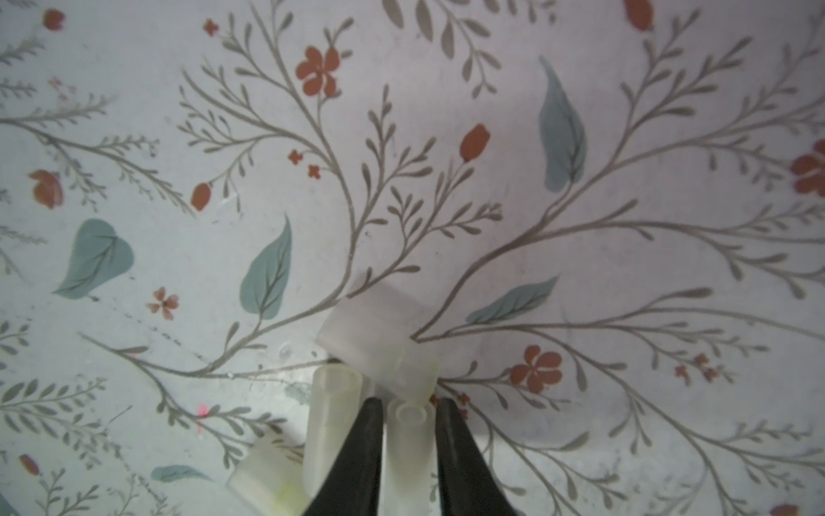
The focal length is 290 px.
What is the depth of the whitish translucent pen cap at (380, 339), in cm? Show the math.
Physical size ≈ 3.9 cm
Opposite edges: (333, 309), (437, 377)
Size in the image = √((437 − 333)² + (377 − 309)²) = 124 px
Depth = focal length × physical size / size in the image = 290 × 3.9 / 124 = 9.1 cm
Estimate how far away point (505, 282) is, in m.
0.089
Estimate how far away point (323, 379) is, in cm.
9.4
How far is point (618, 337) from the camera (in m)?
0.090
